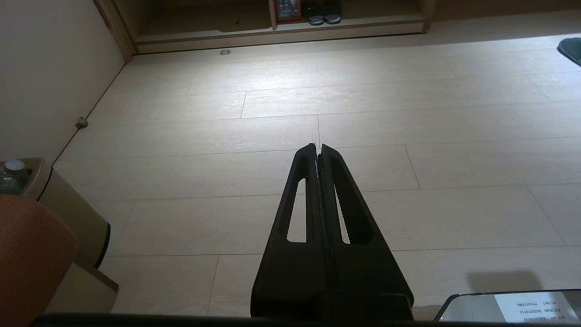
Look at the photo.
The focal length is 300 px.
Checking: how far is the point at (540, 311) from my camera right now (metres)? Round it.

0.4 meters

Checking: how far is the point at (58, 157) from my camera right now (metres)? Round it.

1.1 meters

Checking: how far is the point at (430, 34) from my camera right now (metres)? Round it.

1.5 meters

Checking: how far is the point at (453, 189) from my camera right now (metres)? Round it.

0.9 meters

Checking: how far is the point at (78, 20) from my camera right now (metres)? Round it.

1.3 meters

